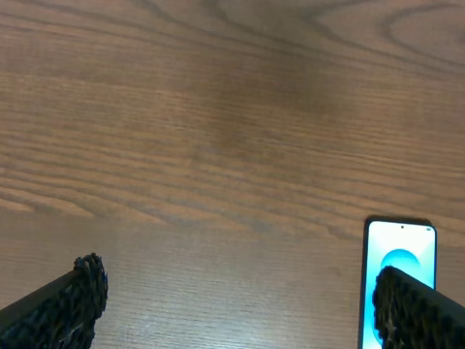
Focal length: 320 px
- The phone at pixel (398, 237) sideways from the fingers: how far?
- Right 16 centimeters
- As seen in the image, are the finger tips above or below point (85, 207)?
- Below
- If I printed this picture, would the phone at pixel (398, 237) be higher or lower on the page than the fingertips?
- Higher
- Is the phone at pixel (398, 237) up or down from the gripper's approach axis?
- Down
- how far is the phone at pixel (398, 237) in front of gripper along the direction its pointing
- 19 centimeters
